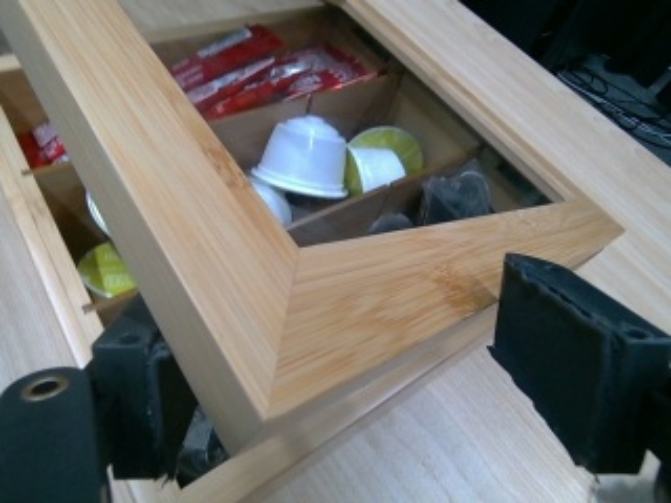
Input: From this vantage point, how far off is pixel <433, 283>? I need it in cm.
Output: Roughly 9.9 centimeters.
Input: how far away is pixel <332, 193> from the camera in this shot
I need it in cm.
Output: The camera is 23.0 centimeters from pixel <332, 193>.
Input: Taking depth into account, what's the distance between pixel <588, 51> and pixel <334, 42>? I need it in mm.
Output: roughly 1937 millimeters
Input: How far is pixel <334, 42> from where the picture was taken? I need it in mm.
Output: About 308 millimeters.
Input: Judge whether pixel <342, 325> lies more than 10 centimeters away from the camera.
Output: No
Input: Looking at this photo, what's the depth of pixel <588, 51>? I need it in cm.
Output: About 183.5 centimeters.
